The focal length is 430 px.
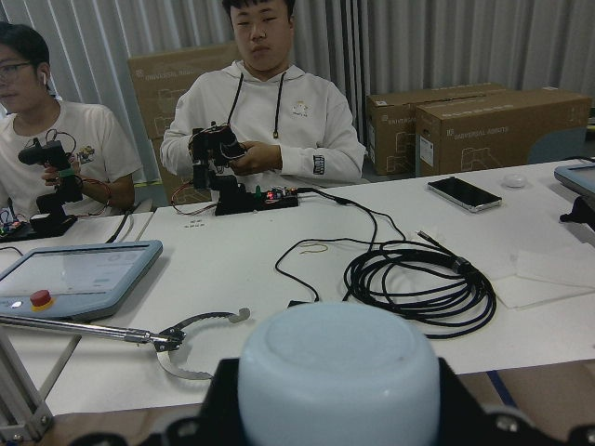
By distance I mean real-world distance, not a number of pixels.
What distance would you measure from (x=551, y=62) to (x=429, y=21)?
969mm

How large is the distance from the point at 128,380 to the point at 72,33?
299.3cm

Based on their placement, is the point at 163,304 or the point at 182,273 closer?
the point at 163,304

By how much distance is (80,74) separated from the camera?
2968 millimetres

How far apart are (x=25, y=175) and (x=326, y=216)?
0.957 m

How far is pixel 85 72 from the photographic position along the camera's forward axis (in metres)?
2.963

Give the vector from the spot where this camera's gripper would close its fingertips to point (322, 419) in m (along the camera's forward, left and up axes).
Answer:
(-0.055, 0.006, 0.010)

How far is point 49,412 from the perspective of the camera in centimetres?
43.2

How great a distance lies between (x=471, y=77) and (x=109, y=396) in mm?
3248

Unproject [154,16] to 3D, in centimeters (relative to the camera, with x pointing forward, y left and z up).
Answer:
(283.3, 95.0, 135.9)

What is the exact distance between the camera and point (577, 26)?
2992 millimetres

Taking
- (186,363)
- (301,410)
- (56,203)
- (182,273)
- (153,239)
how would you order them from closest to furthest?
(301,410)
(186,363)
(182,273)
(153,239)
(56,203)

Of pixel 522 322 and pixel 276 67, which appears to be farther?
pixel 276 67

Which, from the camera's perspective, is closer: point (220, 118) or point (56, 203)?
point (56, 203)

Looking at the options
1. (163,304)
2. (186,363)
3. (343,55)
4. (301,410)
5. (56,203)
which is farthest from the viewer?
(343,55)

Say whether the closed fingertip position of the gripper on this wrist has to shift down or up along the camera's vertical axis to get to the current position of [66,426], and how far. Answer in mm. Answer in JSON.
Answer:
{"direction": "down", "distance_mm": 144}

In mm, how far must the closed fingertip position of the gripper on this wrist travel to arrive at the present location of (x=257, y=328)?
42

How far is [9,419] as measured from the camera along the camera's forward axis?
40.3 cm

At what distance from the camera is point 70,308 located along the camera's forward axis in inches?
26.84

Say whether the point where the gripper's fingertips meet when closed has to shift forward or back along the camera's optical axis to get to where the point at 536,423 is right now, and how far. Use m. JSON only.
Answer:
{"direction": "forward", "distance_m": 0.222}

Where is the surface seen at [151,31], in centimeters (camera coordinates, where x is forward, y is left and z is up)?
(286.9, 98.6, 127.7)

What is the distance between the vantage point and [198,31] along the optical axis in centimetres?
288.5

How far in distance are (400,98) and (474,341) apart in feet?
8.554

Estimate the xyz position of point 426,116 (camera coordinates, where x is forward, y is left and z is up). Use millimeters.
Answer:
(2572, -754, 634)

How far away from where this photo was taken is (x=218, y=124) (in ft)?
4.313

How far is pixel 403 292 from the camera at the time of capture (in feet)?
2.231

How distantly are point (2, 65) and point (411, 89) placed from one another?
2.645 meters
